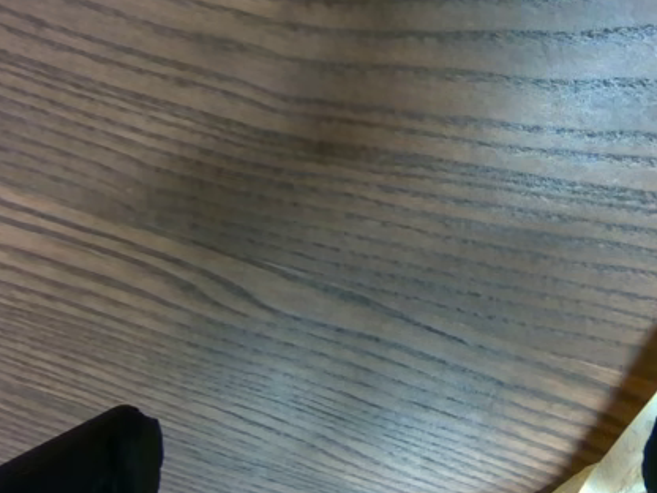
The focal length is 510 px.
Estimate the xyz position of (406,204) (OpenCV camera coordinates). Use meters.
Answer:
(0.023, -0.012, 0.148)

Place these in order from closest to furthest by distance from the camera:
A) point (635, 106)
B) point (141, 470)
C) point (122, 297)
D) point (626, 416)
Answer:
point (141, 470)
point (635, 106)
point (626, 416)
point (122, 297)

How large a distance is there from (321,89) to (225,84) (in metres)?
0.027

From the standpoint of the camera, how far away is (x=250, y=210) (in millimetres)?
158

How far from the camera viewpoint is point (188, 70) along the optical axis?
0.150 metres

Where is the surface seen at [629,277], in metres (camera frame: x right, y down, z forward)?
(0.088, 0.009, 0.140)

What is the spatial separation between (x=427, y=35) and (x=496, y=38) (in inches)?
0.72

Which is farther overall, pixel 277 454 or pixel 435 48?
pixel 277 454

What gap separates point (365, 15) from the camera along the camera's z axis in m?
0.136

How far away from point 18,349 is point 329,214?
0.122 meters

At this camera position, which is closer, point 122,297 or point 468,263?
point 468,263

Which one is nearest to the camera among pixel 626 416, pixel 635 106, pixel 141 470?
pixel 141 470

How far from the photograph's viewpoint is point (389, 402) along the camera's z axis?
0.550ft

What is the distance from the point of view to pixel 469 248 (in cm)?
14.8

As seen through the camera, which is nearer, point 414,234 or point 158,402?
point 414,234

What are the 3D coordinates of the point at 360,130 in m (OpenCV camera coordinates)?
(0.009, -0.033, 0.145)

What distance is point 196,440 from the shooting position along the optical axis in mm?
188

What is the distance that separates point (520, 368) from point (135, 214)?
12.9 cm

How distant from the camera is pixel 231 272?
0.543 feet

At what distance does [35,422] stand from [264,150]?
135mm

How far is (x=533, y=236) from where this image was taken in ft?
0.468

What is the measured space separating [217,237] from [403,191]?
0.059 meters

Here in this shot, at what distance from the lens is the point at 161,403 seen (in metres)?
0.186
